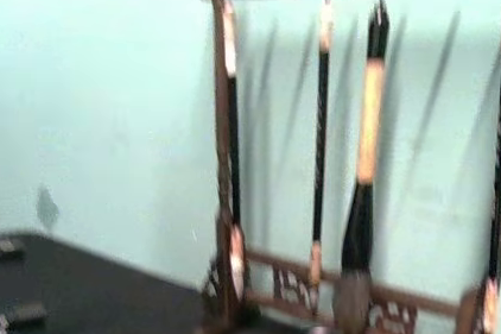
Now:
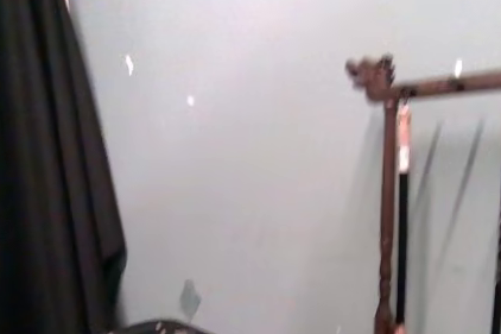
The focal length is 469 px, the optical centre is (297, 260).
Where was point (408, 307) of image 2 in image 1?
[252, 210]
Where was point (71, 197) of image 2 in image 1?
out of view
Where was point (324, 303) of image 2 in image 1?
[179, 209]
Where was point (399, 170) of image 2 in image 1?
[228, 72]
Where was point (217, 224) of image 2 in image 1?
[66, 126]
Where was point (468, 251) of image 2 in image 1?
[304, 155]
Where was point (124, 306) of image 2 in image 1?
out of view
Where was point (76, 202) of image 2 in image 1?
out of view
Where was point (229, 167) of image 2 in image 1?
[72, 62]
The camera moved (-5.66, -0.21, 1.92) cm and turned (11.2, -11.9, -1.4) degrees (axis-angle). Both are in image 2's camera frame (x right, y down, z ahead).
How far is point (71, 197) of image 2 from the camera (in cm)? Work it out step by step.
In image 1: out of view, so can't triangulate
Estimated depth ~ 87.3 cm
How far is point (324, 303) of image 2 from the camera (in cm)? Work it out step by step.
In image 1: (179, 209)
Lens distortion: small
Corrected for the turn = (179, 209) rotated by (-11.2, 11.9, 1.4) degrees = (279, 300)
Parallax in x = 279 - 324 = -45 px
Pixels from centre = 279 - 297 = -18 px
Depth = (focal length * move right - pixels from centre * move ahead) / parallax = (469 * (-5.66) - (-18) * 1.92) / (-45) = (-2654.54 - (-34.56)) / (-45) = -2619.98 / (-45) = 58.2 cm
